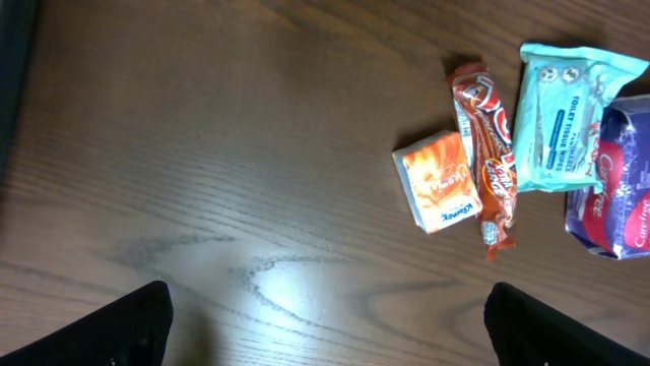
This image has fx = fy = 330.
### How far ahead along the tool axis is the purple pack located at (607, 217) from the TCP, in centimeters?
Approximately 15.8 centimeters.

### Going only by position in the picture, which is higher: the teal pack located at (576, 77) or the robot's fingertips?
The teal pack located at (576, 77) is higher in the picture.

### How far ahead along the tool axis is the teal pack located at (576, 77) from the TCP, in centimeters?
Approximately 18.8 centimeters.

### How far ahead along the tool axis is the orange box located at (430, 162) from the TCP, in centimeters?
Approximately 17.0 centimeters.

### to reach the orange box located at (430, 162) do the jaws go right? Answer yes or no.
Yes

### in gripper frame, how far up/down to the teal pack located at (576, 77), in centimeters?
In the tool frame, the vertical correction needed to align with the teal pack located at (576, 77) is 3.5 centimeters up.

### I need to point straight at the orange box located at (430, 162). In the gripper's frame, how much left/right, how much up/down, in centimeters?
To line the gripper up with the orange box located at (430, 162) in its own frame, it should move 8.1 centimeters to the right and 2.7 centimeters down.

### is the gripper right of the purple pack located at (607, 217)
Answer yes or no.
No

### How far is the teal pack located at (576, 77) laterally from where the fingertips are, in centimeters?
Around 19.0 centimeters to the right.

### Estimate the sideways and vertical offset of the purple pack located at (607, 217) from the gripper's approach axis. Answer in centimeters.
You'd move 23.0 centimeters to the right and 7.0 centimeters down.

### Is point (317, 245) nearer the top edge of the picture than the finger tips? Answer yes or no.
Yes.

